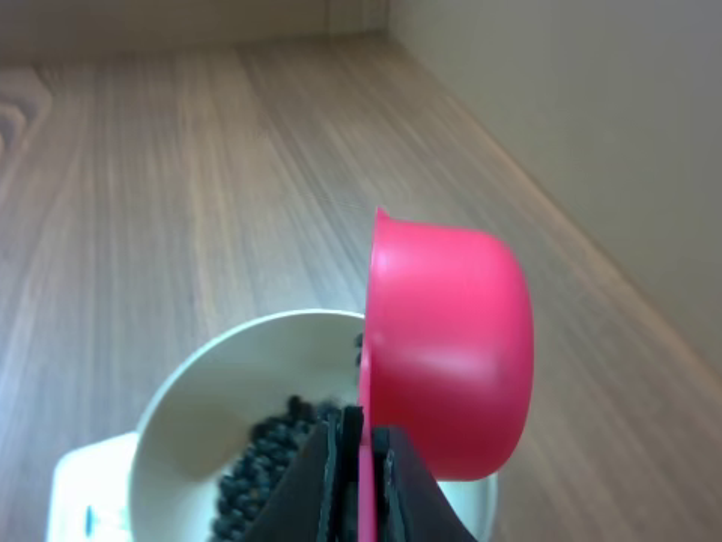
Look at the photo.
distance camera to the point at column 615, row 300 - 0.432 m
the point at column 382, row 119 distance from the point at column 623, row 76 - 0.312 m
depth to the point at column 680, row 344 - 0.400 m
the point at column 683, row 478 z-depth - 0.323 m
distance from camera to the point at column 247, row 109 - 0.664 m
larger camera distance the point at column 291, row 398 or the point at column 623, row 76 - the point at column 623, row 76
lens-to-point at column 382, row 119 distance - 0.650 m
